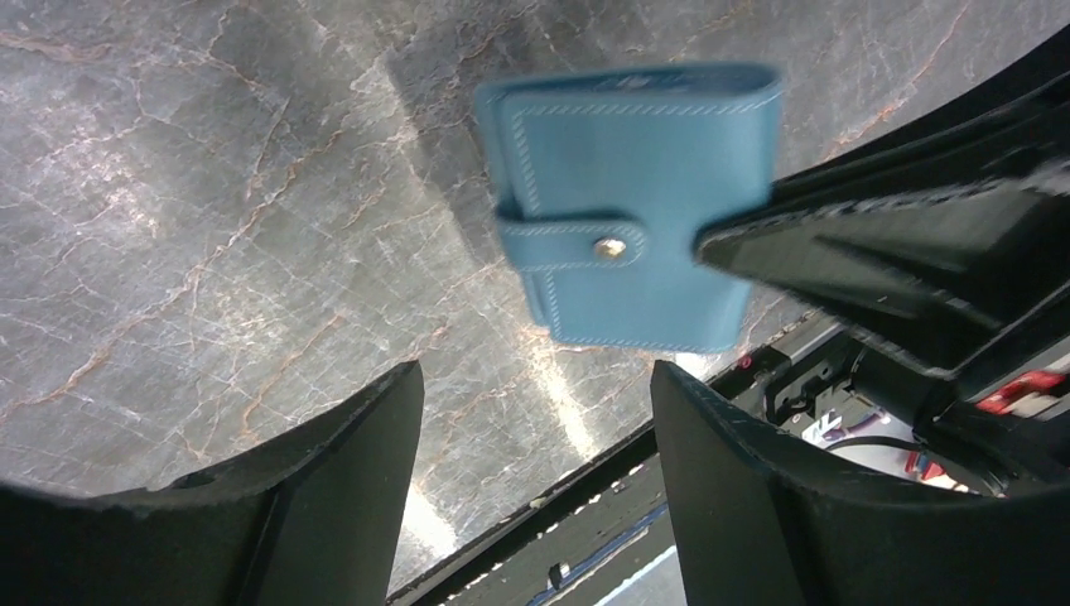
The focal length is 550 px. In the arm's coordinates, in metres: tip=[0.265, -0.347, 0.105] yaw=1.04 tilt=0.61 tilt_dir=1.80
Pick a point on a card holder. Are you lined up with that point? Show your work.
Card holder: at (630, 150)
Spot straight below the gripper: (432, 255)
Gap right in the picture ≈ 0.035 m
Gap up in the picture ≈ 0.054 m
Picture right, in the arm's axes = (cos(yaw), sin(yaw)) = (cos(1.04), sin(1.04)) = (0.506, 0.862)
Picture up, in the arm's axes = (-sin(yaw), cos(yaw)) = (-0.862, 0.506)
Move = gap right * picture right + gap up * picture up = 0.035 * (0.506, 0.862) + 0.054 * (-0.862, 0.506) = (-0.029, 0.057) m
Goal = tip + move = (0.265, -0.347) + (-0.029, 0.057) = (0.236, -0.290) m
Length of the move = sqrt((-0.029)^2 + 0.057^2) = 0.064 m
Lined up (within 0.02 m)? 0.064 >= 0.02, so no
